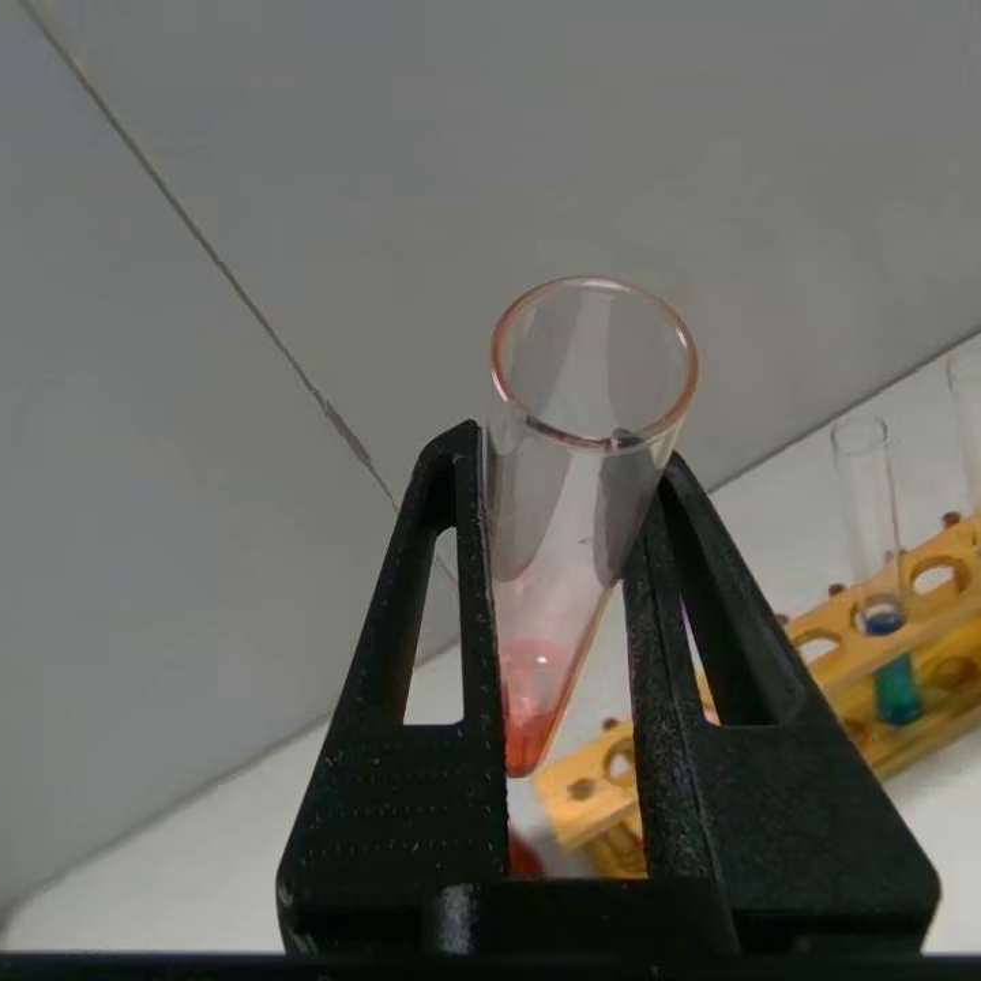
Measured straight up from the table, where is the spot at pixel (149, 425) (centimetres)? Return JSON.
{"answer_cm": 24.5}
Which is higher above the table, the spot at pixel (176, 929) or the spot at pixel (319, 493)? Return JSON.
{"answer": "spot at pixel (319, 493)"}
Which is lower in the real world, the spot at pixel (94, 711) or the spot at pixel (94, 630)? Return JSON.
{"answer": "spot at pixel (94, 711)"}
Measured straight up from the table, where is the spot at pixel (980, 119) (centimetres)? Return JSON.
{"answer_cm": 13.8}
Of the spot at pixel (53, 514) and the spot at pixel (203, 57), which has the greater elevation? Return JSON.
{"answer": "spot at pixel (203, 57)"}
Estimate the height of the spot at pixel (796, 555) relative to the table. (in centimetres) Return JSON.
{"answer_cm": 0.0}
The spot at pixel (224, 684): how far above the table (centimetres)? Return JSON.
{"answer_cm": 7.3}
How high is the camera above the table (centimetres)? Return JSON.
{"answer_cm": 40.9}
